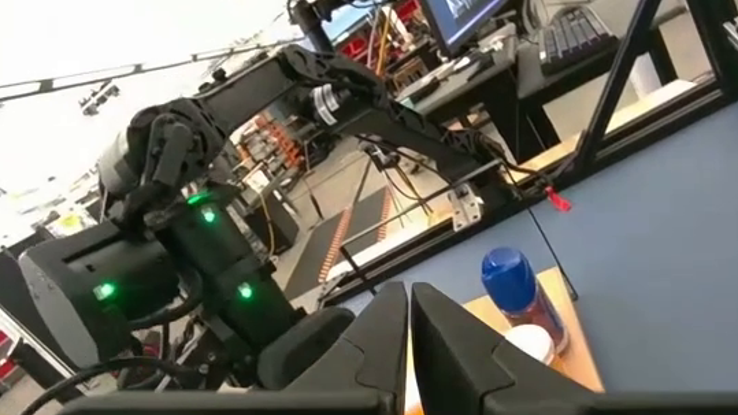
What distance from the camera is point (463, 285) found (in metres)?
0.644

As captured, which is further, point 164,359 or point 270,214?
point 270,214

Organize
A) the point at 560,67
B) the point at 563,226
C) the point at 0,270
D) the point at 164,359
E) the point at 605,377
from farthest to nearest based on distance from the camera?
the point at 0,270 → the point at 560,67 → the point at 563,226 → the point at 605,377 → the point at 164,359

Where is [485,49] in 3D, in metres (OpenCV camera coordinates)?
(0.333, -0.451, 1.285)

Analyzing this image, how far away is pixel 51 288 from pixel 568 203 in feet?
2.117

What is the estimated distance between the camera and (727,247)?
0.434 m

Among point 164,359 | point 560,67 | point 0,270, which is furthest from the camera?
point 0,270

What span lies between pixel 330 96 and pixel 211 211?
212 mm

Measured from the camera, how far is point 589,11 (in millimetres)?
1186

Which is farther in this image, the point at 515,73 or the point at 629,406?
the point at 515,73

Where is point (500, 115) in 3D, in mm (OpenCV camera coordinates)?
(324, -226, 1102)

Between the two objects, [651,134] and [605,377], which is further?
[651,134]

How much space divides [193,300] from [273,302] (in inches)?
2.13

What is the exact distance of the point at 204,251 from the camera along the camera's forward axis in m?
0.302

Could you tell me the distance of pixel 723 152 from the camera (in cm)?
56.1

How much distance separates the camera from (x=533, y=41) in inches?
49.43

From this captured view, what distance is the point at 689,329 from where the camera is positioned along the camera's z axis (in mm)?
384

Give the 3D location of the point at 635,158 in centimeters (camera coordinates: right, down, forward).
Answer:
(40.5, -7.5, 67.1)

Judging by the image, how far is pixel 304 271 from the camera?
136.17 inches

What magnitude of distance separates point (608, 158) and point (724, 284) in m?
0.323

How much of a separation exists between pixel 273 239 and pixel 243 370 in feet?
13.129

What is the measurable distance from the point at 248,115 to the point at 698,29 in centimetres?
63.5

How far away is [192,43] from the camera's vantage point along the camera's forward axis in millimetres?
3754
